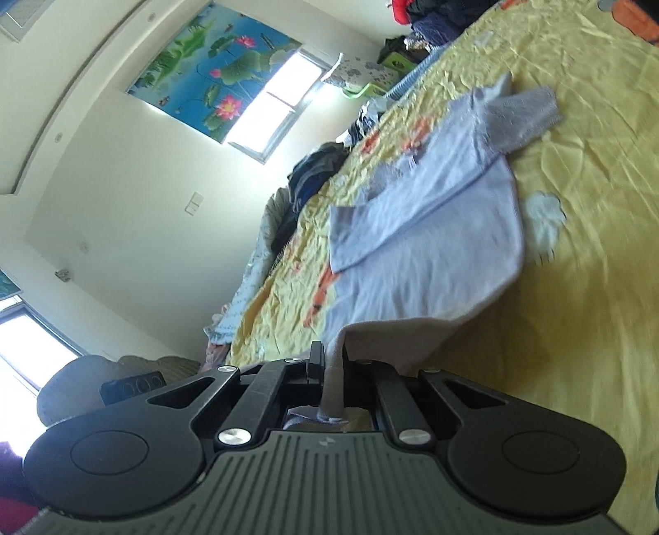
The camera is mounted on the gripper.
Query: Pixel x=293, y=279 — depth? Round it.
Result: 75 cm.
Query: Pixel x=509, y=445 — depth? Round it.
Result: 5 cm.
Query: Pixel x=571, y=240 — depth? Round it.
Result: 14 cm.
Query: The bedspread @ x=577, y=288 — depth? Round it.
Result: 12 cm.
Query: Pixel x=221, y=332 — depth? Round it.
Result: 143 cm.
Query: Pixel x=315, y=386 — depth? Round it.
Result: 9 cm.
